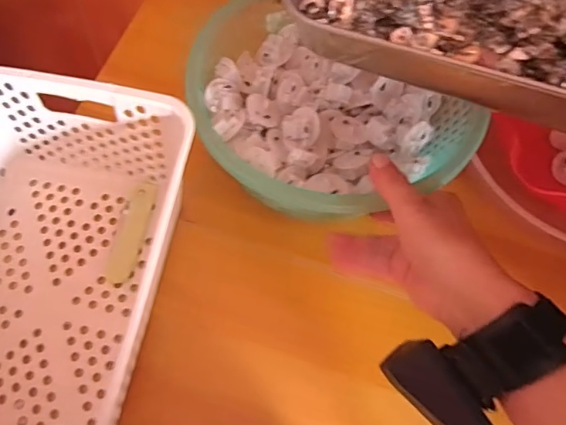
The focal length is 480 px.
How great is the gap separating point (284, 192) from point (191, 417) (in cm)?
19.9

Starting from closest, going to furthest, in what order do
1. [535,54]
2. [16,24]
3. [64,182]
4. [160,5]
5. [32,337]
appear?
[535,54], [32,337], [64,182], [160,5], [16,24]

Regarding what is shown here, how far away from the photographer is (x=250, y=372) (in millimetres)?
403

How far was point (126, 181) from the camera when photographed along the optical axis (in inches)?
17.05

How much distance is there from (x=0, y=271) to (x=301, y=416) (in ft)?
0.948

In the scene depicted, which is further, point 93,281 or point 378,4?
point 93,281

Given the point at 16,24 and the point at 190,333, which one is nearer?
the point at 190,333

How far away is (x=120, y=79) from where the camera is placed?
52.1 centimetres

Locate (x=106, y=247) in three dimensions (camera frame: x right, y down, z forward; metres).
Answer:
(-0.161, 0.032, 0.410)

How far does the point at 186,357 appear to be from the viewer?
0.389 m

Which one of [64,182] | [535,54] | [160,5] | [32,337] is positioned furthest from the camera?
[160,5]

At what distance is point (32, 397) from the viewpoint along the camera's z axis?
34.6 cm

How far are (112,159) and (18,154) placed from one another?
97mm

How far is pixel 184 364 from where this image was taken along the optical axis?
38.7 centimetres

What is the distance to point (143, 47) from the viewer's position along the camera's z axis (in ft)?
1.775

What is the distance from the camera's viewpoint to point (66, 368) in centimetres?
35.9

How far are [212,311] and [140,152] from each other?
15.2 cm

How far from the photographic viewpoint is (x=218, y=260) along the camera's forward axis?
0.421 metres

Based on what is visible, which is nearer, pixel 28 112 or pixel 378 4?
pixel 378 4

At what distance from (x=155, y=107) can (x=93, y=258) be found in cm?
14.9

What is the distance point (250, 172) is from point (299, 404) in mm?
195

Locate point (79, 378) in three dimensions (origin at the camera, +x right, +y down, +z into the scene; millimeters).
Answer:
(-165, 134, 359)

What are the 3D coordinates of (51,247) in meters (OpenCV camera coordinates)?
(-0.211, 0.032, 0.404)
